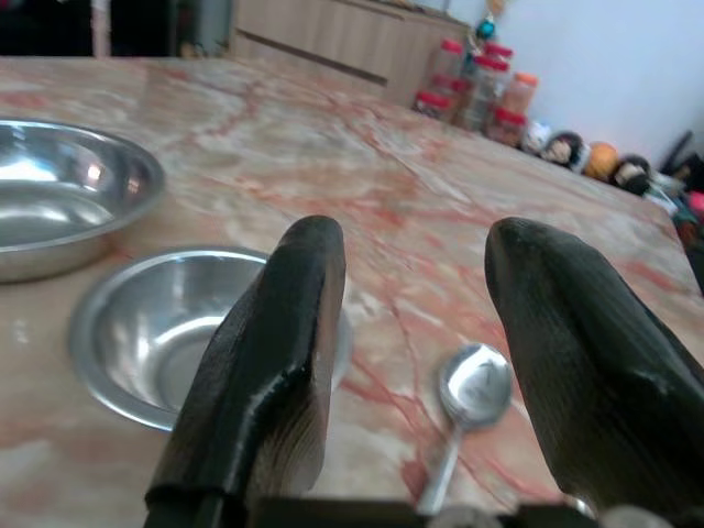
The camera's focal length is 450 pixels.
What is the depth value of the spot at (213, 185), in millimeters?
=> 394
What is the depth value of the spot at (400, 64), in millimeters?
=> 1154
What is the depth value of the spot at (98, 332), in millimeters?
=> 182
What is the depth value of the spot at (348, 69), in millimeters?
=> 1187
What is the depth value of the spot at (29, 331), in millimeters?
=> 217
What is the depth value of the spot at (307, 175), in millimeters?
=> 465
